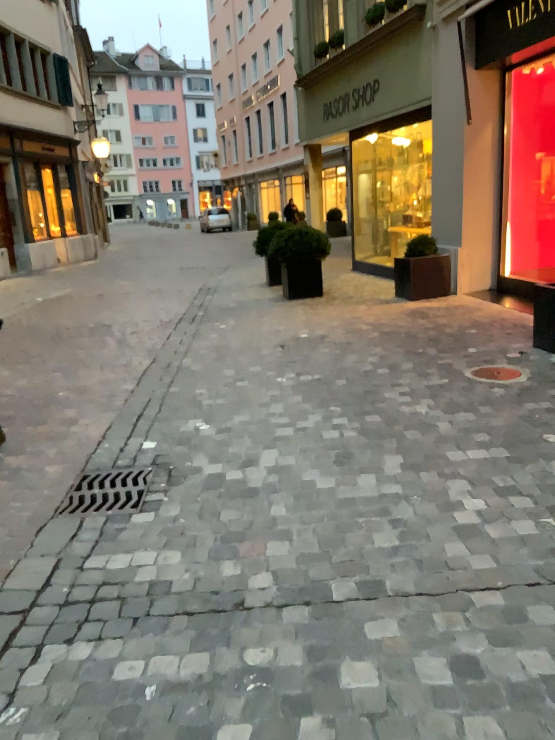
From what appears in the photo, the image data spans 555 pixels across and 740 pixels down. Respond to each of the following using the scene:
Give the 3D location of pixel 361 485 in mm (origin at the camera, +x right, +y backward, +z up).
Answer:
(390, -2814, -568)

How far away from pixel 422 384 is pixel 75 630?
2866 millimetres

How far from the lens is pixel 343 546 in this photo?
7.67ft

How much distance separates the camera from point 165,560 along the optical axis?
234 centimetres

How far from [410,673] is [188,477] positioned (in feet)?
5.32

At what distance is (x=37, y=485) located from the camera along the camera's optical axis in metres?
3.06

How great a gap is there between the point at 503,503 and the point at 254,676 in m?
1.33

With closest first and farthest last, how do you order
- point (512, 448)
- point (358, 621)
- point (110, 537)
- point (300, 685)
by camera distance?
point (300, 685) < point (358, 621) < point (110, 537) < point (512, 448)

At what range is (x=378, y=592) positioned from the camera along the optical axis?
2.04 m

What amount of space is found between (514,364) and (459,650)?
3023mm

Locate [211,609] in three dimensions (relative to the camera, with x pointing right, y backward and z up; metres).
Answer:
(-0.22, -2.03, -0.82)

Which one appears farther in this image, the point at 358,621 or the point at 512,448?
the point at 512,448

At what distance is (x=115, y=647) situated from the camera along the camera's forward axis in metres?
1.89

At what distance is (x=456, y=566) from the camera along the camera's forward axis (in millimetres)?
2152

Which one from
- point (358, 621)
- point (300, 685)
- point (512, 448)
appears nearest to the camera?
point (300, 685)

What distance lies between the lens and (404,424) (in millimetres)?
3508

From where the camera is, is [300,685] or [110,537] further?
[110,537]

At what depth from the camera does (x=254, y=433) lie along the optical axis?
355 cm

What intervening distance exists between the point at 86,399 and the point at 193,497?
183cm

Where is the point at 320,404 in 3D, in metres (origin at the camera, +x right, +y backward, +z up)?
(0.29, -3.97, -0.28)

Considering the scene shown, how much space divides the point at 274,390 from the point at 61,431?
4.74 feet

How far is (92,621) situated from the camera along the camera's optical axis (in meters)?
2.01

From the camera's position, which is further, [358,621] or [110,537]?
[110,537]
